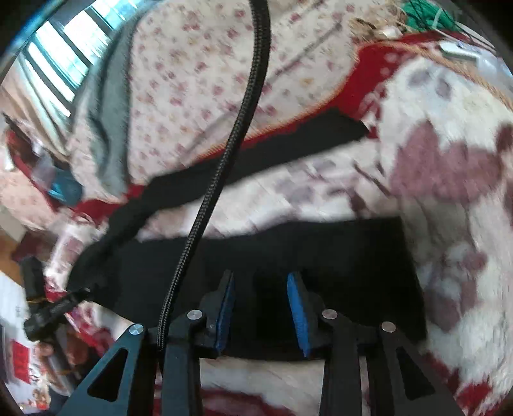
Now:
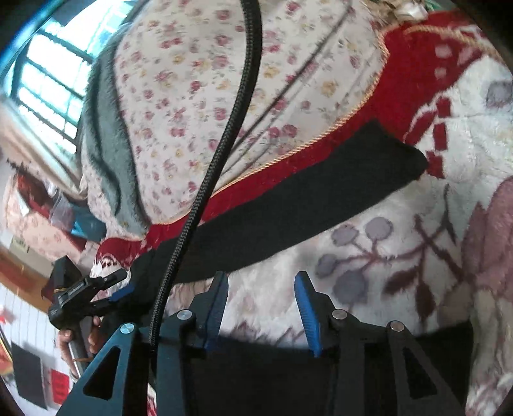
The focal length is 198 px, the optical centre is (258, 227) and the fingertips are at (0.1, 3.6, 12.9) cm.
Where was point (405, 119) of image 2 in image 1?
[356, 103]
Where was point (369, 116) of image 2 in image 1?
[333, 105]
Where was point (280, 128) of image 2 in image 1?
[263, 108]
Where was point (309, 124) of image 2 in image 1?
[286, 108]
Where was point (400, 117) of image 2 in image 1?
[353, 102]
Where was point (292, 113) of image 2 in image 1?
[274, 98]
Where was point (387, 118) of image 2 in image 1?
[344, 104]
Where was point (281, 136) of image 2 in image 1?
[262, 114]
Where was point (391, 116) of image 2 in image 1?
[347, 103]
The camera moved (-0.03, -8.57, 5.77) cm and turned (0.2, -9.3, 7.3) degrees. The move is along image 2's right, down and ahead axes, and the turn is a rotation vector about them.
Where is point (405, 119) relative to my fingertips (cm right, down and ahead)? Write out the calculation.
Match in image 1: (356, 103)
Lens distortion: too large to triangulate
Estimated depth ≈ 15.3 cm
Right of the camera ≈ 16.8 cm
Down from the camera ≈ -12.2 cm
Offset = (right, down, depth) - fingertips = (16.8, -12.2, 15.3) - (0.1, 3.6, 12.9) = (16.7, -15.8, 2.4) cm
Would the fingertips close on that exact spot? no
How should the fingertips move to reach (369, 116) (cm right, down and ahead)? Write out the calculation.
Match in image 1: (333, 105)
Lens distortion: too large to triangulate
Estimated depth ≈ 21.0 cm
Right of the camera ≈ 15.4 cm
Down from the camera ≈ -15.2 cm
Offset = (right, down, depth) - fingertips = (15.4, -15.2, 21.0) - (0.1, 3.6, 12.9) = (15.3, -18.8, 8.1) cm
Would the fingertips close on that exact spot? no
